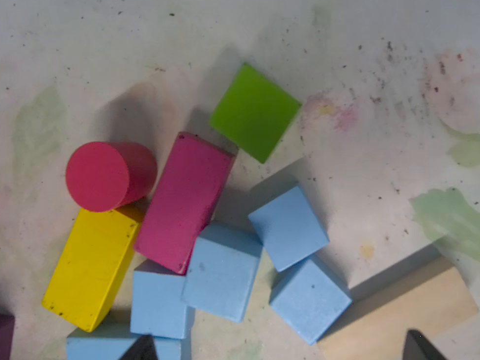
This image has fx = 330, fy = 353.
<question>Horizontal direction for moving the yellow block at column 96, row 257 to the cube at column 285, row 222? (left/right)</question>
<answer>right</answer>
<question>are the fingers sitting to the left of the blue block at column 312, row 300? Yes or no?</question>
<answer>Yes</answer>
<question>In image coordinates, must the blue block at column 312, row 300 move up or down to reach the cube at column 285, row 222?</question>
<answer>up</answer>
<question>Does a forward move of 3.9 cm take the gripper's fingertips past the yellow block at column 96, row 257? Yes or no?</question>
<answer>No</answer>
